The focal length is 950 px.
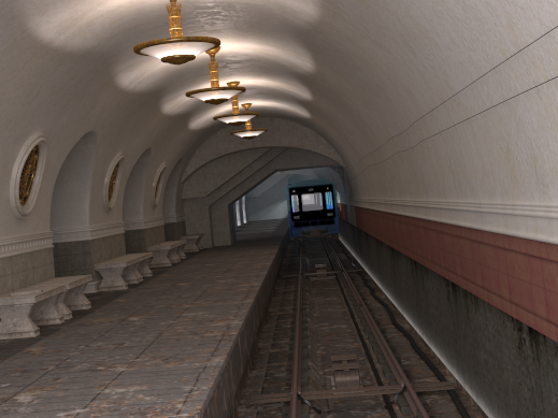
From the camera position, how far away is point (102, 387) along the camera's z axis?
791 cm

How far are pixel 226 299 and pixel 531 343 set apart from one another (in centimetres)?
703

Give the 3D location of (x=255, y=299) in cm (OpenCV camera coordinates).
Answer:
(-36, 134, 1432)

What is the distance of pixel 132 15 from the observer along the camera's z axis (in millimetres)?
11935

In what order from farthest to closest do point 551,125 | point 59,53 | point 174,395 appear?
point 59,53, point 174,395, point 551,125

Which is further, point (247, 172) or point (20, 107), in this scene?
point (247, 172)

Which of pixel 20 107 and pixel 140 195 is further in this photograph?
pixel 140 195

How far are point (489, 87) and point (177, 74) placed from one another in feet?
36.1

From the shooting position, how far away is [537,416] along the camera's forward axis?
7.95 meters

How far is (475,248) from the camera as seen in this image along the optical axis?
9.35 metres

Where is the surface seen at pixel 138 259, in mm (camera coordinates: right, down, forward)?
(-2806, 1003, 18955)

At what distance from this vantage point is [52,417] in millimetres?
6890

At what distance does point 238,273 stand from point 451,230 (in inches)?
351

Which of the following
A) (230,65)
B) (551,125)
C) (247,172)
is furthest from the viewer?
(247,172)

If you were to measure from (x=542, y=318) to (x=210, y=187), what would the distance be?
24.4 metres

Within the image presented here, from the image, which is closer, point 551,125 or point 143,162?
point 551,125

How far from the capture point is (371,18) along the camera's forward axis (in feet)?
31.0

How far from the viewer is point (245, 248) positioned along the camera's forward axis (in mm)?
29005

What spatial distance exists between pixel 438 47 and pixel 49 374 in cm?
454

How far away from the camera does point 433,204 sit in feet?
39.0

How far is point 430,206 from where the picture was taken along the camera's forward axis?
12.1 m

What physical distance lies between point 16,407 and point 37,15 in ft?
14.7

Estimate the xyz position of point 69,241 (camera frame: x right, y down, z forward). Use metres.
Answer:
(-3.89, 0.60, 17.55)
